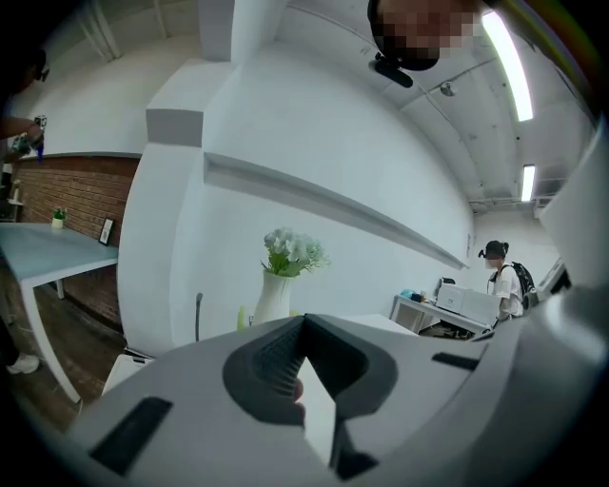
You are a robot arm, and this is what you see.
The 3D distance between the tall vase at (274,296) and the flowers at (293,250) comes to 111 mm.
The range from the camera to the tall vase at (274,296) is 294 mm.
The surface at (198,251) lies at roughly 798 mm from the camera.
